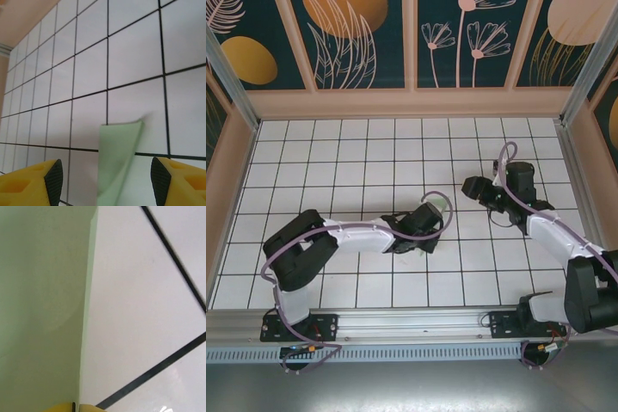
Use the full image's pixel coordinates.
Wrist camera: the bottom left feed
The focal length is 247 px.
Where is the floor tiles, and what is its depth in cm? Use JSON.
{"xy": [167, 269], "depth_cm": 12.4}
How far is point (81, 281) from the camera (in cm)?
11.6
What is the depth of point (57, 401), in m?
0.109
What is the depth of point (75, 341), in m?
0.113
